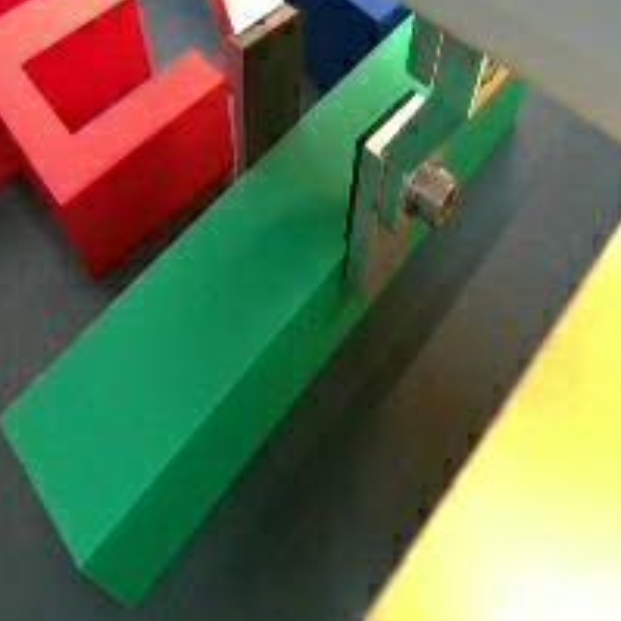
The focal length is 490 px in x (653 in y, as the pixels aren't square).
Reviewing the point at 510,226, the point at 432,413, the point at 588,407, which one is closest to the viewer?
the point at 588,407

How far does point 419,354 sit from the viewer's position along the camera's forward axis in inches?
6.36

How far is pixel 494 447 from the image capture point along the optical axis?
0.091 m

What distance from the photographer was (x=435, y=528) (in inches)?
3.33

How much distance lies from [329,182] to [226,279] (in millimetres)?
38

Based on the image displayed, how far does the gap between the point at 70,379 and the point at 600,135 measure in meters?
0.212

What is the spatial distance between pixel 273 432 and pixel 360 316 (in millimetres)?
41

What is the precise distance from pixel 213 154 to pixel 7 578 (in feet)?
0.415

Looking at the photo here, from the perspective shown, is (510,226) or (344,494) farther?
(510,226)

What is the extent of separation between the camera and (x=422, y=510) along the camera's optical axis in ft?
0.458

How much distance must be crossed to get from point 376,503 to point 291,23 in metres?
0.104

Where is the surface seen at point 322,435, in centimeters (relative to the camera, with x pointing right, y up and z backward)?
(0.4, -2.8, -14.9)

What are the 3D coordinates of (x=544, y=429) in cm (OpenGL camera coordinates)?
(4.4, -1.7, -9.3)

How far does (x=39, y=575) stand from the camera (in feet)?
0.427

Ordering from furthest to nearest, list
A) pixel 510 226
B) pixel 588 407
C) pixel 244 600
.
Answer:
pixel 510 226
pixel 244 600
pixel 588 407

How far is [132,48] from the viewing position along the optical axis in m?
0.212

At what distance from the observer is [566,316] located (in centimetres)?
10.4

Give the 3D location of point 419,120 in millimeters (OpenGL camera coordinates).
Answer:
(24, 31, -108)

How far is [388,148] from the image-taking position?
105 mm

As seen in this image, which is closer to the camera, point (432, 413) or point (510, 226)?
point (432, 413)

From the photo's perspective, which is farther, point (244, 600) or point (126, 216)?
point (126, 216)

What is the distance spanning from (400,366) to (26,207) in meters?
0.153

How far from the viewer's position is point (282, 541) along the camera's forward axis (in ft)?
0.444
